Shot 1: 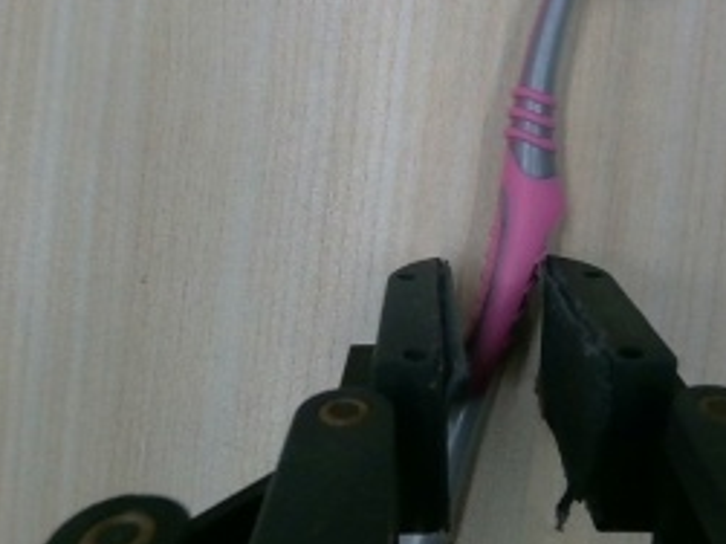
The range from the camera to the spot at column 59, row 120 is 13 centimeters.
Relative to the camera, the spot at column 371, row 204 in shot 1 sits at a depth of 12 centimeters.
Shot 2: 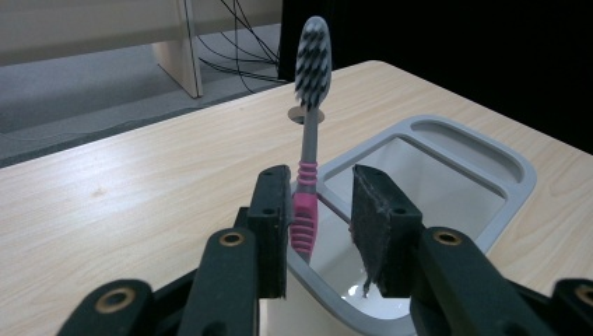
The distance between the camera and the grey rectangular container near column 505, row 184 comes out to 15 centimeters.
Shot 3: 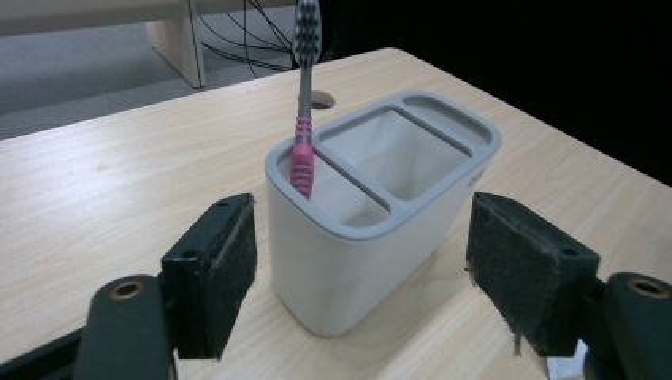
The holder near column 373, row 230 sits 14 centimeters from the camera.
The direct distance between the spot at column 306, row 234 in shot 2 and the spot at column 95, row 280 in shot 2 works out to 18 centimeters.
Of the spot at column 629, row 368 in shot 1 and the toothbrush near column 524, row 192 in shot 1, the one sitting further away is the toothbrush near column 524, row 192 in shot 1.
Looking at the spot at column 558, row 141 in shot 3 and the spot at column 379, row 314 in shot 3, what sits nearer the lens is the spot at column 379, row 314 in shot 3.
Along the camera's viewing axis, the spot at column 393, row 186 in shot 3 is 28 centimeters out.
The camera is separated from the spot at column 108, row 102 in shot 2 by 154 centimeters.
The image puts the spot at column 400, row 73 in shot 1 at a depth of 11 centimeters.
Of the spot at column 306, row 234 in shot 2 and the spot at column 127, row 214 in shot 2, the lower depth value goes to the spot at column 306, row 234 in shot 2.
